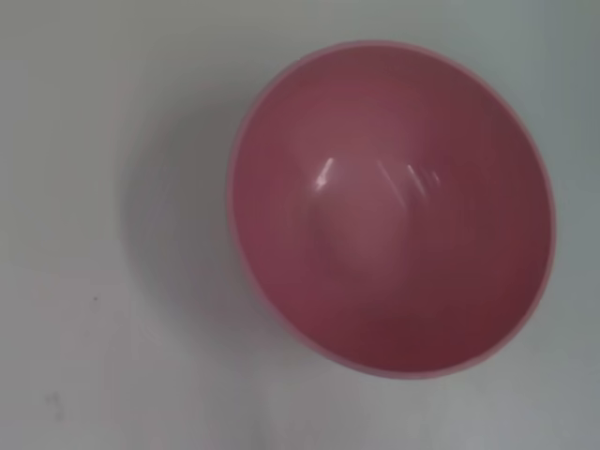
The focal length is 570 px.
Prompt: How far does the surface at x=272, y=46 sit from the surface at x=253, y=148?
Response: The distance is about 7.9 cm.

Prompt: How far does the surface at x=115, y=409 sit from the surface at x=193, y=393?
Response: The distance is about 3.5 cm.

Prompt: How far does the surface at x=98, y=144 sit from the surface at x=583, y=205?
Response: The distance is about 25.3 cm.

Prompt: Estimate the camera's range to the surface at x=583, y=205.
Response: Around 30.9 cm.

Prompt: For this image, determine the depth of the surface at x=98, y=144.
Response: It's 28.7 cm away.

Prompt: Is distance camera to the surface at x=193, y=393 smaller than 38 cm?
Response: Yes

